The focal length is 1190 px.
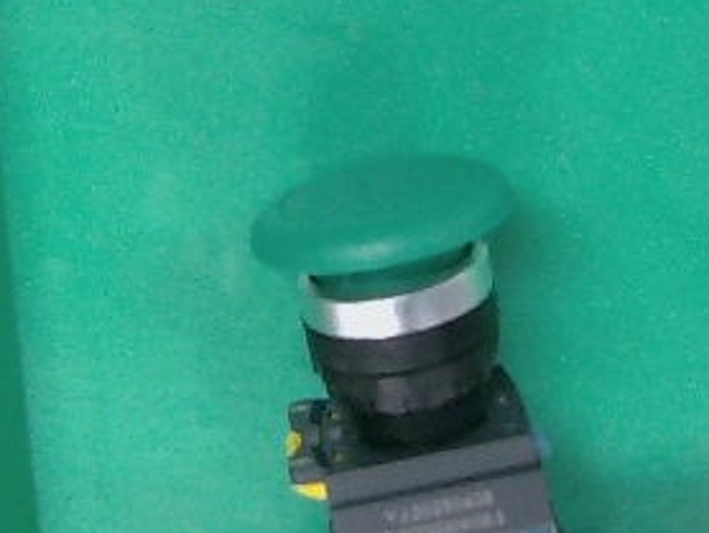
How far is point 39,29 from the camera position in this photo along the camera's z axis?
7.34 inches

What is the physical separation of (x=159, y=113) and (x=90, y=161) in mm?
14

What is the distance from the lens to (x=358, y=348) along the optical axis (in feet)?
0.57

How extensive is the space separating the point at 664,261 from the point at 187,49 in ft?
0.28

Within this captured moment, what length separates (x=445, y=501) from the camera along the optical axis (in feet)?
0.59

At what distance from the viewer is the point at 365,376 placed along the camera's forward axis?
0.18 metres

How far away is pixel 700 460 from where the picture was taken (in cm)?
21.1

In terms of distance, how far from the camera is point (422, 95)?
0.628ft

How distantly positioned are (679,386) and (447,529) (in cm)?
5.3

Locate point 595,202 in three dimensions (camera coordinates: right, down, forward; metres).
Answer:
(0.040, -0.011, 0.197)

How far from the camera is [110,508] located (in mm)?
209

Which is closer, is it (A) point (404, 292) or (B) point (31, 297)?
(A) point (404, 292)

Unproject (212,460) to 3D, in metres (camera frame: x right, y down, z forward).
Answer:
(-0.024, 0.033, 0.208)

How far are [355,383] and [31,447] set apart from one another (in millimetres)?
63

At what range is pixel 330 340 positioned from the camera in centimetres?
17.6

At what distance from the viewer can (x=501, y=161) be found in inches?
7.68

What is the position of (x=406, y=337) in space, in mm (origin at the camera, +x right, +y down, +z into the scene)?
(8, 10, 172)

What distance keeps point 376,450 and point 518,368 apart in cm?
3.6

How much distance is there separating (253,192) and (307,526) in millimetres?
61

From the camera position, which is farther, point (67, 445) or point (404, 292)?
point (67, 445)
